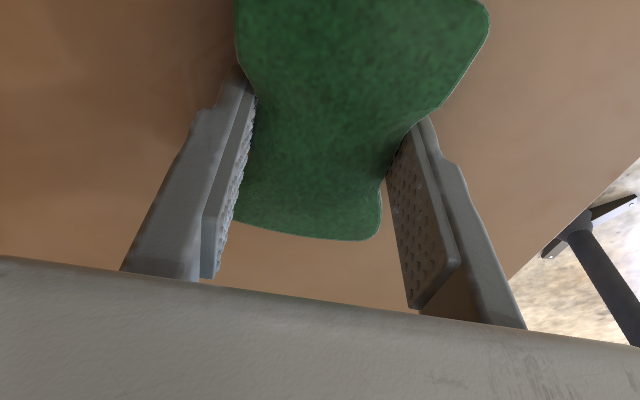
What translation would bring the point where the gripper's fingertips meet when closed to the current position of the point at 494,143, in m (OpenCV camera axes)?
(0.071, 0.015, 0.012)

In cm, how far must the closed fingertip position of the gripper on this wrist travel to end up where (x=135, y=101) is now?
7.5

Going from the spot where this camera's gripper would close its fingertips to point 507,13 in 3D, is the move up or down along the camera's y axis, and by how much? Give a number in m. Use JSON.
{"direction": "up", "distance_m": 0.022}

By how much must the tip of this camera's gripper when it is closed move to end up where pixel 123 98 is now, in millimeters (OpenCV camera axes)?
(-79, -1, 1)

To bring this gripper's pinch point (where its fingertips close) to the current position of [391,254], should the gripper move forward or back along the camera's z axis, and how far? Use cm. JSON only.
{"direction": "forward", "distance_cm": 6.4}

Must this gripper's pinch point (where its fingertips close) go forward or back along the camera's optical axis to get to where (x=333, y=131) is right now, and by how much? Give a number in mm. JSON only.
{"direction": "back", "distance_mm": 28}

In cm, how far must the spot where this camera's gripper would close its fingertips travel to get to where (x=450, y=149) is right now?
5.8

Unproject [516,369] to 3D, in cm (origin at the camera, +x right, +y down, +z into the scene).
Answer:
(2.7, 2.3, 5.0)

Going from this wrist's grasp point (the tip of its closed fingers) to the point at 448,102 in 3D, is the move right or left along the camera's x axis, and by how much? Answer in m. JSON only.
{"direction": "right", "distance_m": 0.047}

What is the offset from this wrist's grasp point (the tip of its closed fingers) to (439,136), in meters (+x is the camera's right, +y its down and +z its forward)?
(0.047, 0.012, 0.010)

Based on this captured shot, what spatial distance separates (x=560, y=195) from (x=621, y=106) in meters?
0.05

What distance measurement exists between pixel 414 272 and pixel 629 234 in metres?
1.90

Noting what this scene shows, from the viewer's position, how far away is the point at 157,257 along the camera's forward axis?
0.204 feet

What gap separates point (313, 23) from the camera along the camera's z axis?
9.1 cm

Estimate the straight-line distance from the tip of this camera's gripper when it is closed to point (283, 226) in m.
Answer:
0.05

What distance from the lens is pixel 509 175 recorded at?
0.17 meters

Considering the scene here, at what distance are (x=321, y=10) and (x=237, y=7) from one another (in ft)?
0.07

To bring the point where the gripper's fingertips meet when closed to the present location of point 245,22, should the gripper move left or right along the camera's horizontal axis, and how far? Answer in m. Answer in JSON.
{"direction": "left", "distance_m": 0.021}

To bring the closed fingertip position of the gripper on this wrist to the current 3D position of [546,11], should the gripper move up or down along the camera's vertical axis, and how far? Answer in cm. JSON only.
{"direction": "up", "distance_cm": 2.2}

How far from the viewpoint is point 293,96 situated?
0.346 feet
